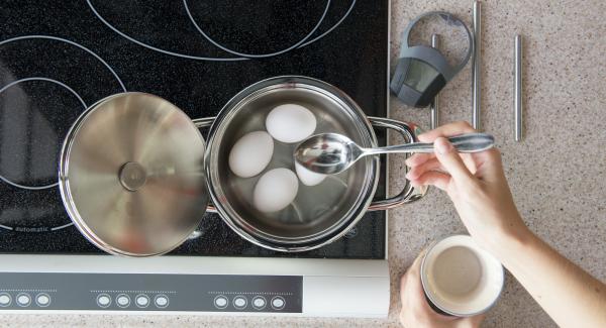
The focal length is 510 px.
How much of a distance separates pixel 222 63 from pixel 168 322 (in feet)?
1.31

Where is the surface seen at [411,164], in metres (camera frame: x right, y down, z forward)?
(0.14, 0.00, 0.65)

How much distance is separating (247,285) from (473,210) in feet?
1.07

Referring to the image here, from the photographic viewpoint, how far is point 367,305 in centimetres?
73

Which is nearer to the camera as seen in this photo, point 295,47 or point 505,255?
point 505,255

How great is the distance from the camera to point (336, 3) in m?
0.76

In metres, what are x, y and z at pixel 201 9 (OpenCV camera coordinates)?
(-0.15, -0.23, 0.76)

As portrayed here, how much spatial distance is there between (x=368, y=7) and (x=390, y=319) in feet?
1.56

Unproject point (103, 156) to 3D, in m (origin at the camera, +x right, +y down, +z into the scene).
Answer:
(-0.23, -0.01, 0.59)

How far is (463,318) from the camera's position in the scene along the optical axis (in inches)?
27.9

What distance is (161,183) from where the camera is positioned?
25.0 inches

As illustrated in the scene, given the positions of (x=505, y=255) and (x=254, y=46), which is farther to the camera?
(x=254, y=46)

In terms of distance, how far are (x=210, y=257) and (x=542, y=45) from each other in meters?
0.60

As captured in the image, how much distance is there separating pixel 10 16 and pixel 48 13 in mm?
55

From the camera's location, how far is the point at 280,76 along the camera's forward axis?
28.2 inches

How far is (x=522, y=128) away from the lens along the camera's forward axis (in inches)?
30.7

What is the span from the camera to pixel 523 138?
779 millimetres

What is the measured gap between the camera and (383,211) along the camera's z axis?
76 cm

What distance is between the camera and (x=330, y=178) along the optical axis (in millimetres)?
713

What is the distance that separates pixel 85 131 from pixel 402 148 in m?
0.37
